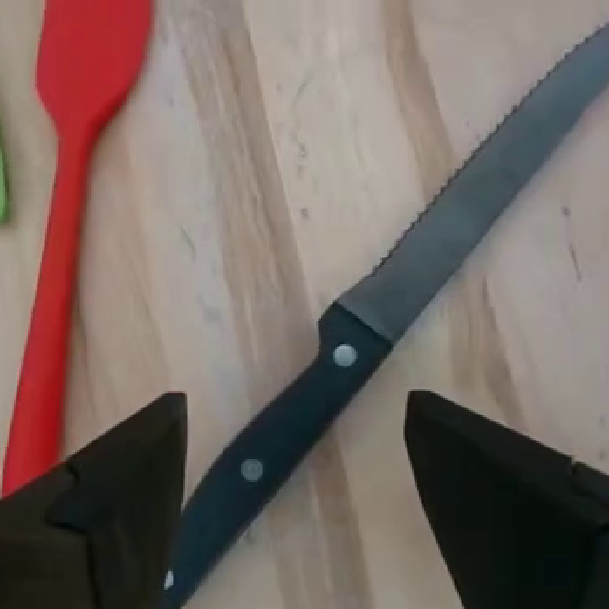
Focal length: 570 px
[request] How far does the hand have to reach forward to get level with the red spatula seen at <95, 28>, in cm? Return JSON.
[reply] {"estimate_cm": 11.5}
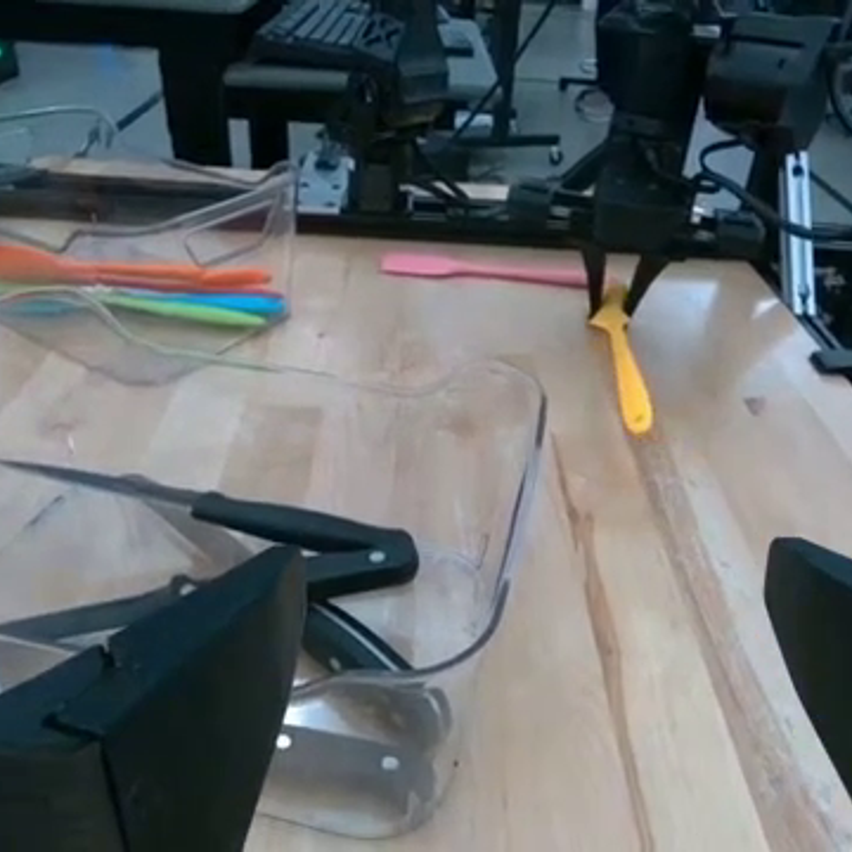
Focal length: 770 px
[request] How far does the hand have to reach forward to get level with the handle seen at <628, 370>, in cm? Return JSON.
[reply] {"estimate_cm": 40.2}
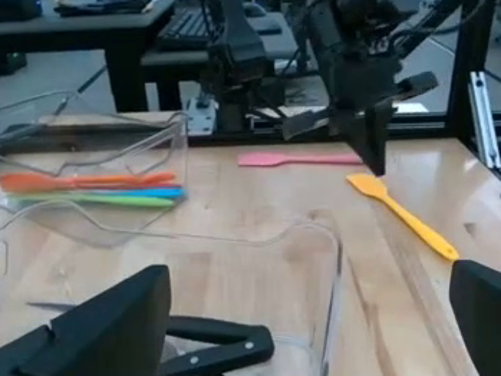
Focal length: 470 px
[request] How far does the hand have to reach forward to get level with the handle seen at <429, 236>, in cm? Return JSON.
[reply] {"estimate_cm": 34.7}
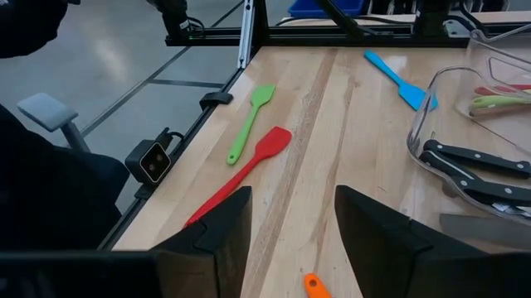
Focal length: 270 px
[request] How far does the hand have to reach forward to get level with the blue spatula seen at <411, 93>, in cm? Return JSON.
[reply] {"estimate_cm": 34.5}
